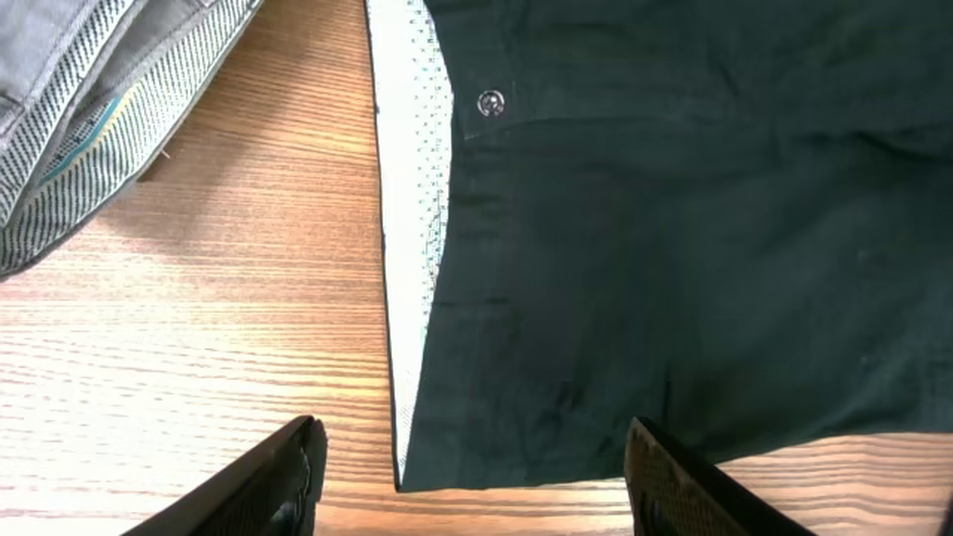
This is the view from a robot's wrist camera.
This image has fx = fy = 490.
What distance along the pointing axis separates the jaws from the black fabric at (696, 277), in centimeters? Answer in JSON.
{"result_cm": 21.5}
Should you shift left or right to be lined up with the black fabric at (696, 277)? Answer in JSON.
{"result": "right"}
